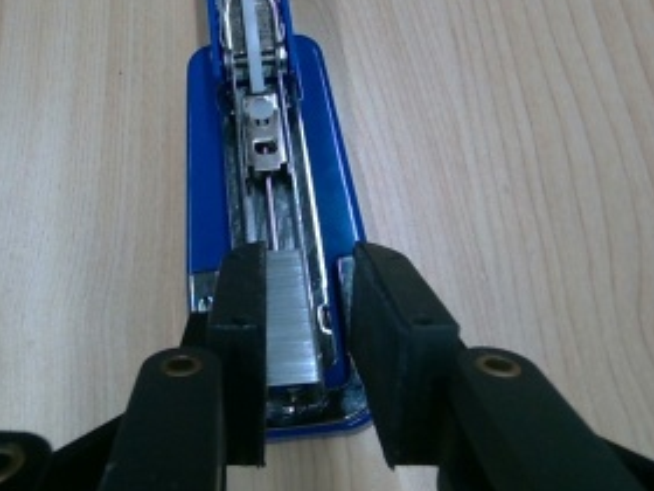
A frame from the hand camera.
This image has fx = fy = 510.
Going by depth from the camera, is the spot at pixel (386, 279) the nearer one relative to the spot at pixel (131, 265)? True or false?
true
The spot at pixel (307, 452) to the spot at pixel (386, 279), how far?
8.2 cm
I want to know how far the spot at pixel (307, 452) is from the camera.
14.8 cm
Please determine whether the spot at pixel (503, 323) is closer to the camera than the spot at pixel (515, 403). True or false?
false
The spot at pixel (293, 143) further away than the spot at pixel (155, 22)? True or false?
false
